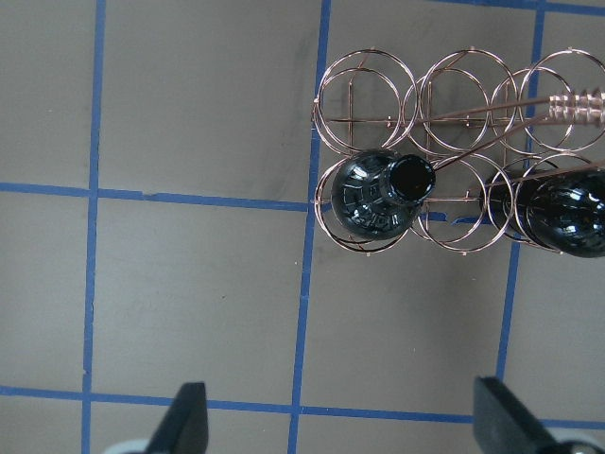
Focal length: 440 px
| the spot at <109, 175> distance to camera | 488 millimeters |
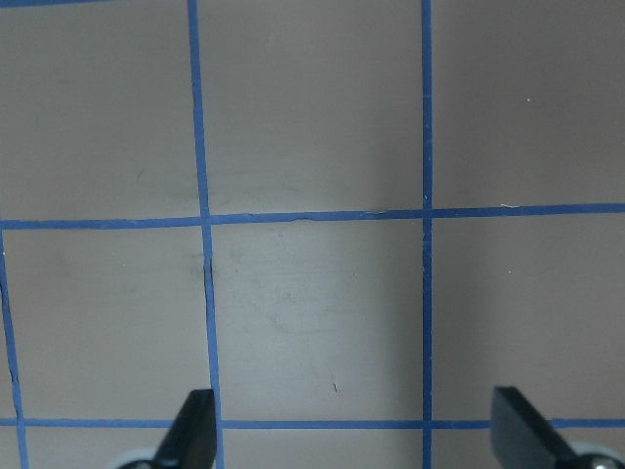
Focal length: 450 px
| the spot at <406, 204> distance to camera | 484 millimeters |
